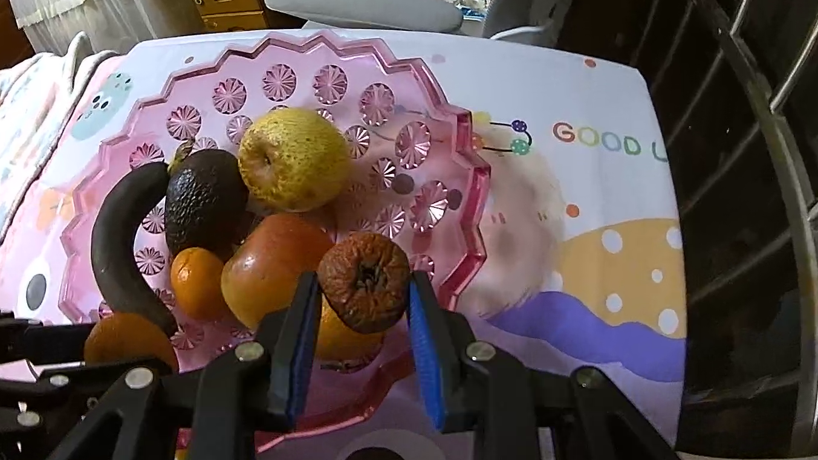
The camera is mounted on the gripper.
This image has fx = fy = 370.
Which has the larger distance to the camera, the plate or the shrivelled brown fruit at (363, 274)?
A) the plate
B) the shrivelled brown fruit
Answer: A
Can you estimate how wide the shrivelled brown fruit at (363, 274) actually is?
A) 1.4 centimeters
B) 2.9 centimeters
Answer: B
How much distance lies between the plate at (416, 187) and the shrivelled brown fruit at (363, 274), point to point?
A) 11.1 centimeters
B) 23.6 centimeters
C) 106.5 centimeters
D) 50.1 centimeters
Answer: A
